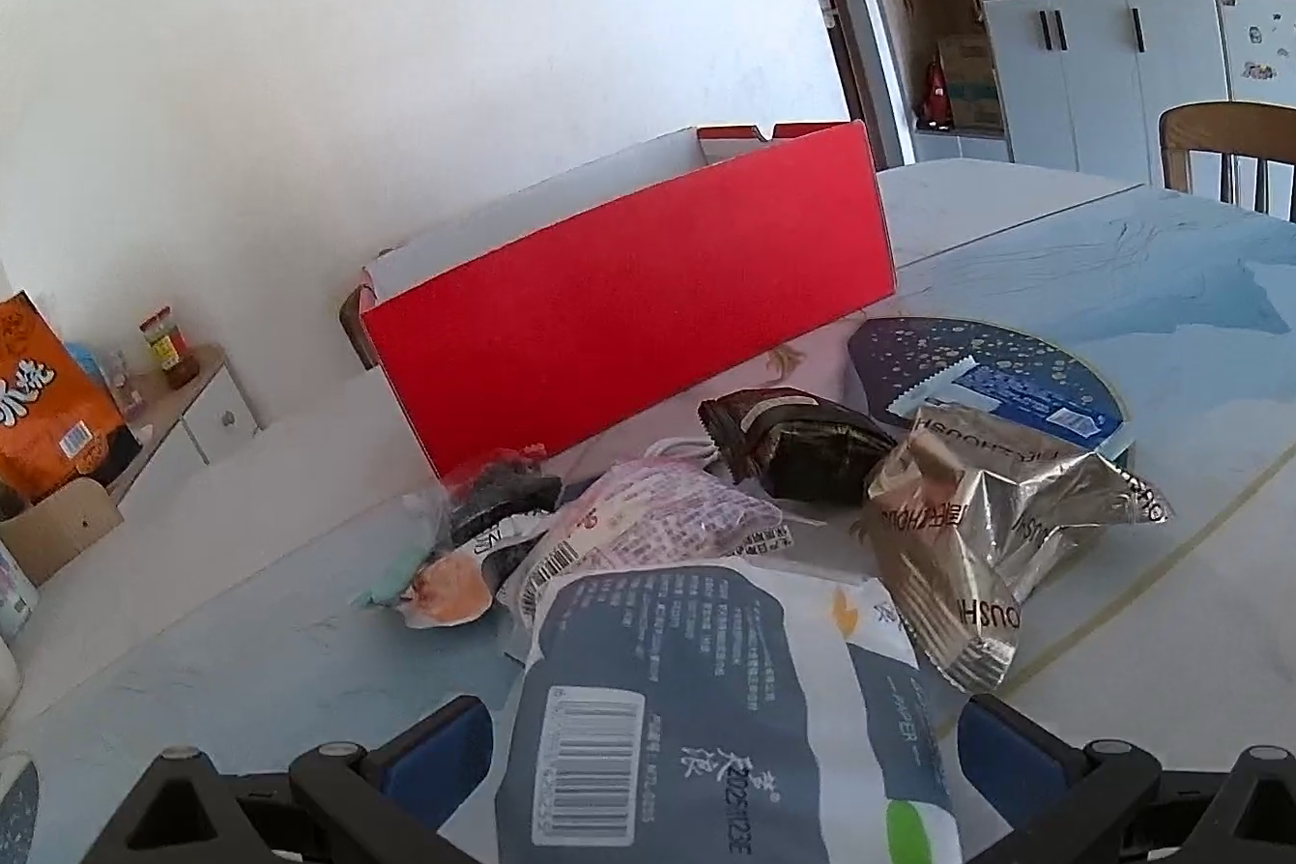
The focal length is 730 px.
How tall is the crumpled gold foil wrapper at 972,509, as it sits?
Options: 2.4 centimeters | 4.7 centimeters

4.7 centimeters

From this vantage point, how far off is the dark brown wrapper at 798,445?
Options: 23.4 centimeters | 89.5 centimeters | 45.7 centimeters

23.4 centimeters

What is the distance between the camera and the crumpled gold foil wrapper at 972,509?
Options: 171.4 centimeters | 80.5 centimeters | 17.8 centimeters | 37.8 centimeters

17.8 centimeters

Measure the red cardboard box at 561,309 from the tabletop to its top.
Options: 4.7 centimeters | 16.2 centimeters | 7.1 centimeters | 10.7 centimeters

10.7 centimeters

